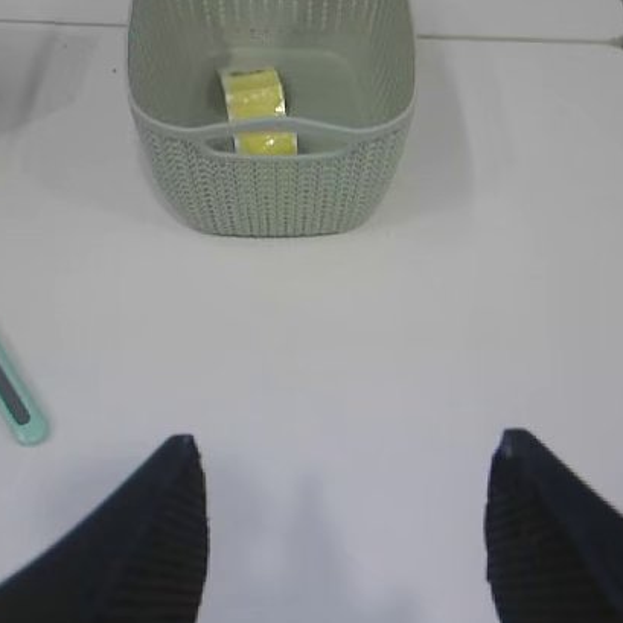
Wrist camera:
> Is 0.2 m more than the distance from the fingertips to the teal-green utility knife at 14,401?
no
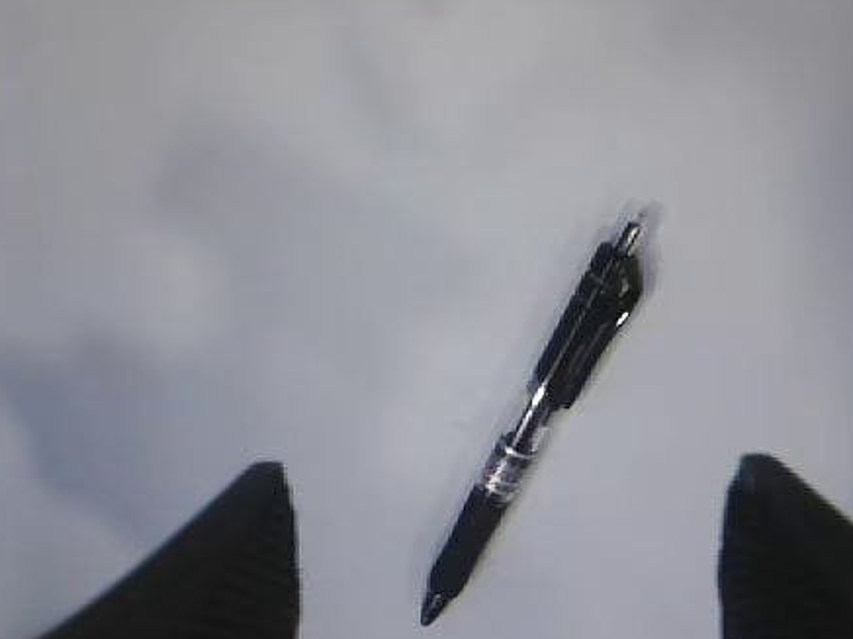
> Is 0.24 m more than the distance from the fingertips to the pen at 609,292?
yes
